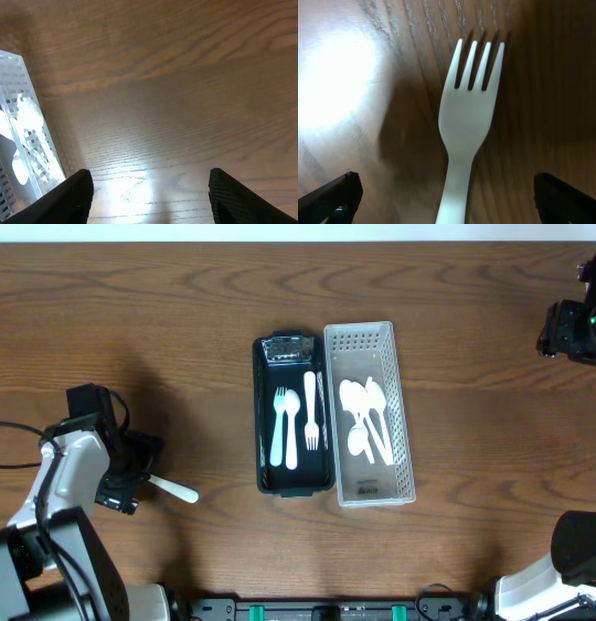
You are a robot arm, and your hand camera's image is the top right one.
- What distance is the fork at [464, 130] from the camera at? No need to be exact. Answer in a sentence.
- The fork at [464, 130] sits about 105 mm away.
- Which is farther out, the spot at [587, 170] or the spot at [434, 83]? Answer in a sentence.
- The spot at [587, 170] sits farther back.
- What is the depth value of the spot at [463, 96]? No need to be exact. Tell me briefly.
- Roughly 97 mm from the viewpoint.
- The spot at [386, 99] further away than the spot at [578, 167]? Yes or no?
- No
- distance camera the spot at [563, 88]
No need to be exact. Tell me briefly.
- About 99 mm.
- What depth would a depth sensor at the camera report for the spot at [461, 170]? No need to be exact. Answer in a sentence.
- The depth is 114 mm.
- Next, the distance between the spot at [587, 170] and the spot at [434, 83]. No need to be exact. Tell me briefly.
- approx 109 mm
